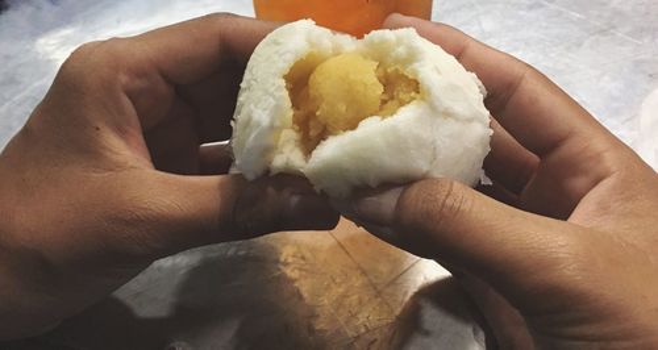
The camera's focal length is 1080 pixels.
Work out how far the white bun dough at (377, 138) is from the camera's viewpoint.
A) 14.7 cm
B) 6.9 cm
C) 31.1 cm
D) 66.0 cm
C)
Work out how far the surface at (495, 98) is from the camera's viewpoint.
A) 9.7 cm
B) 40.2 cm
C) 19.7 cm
B)
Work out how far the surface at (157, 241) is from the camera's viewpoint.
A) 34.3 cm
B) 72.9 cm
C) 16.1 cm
A)
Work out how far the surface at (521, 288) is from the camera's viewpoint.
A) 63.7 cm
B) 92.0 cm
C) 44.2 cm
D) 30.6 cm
D)
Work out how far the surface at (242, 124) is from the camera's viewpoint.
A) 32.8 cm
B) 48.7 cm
A)
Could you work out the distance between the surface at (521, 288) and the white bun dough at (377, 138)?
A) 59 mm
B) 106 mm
A)
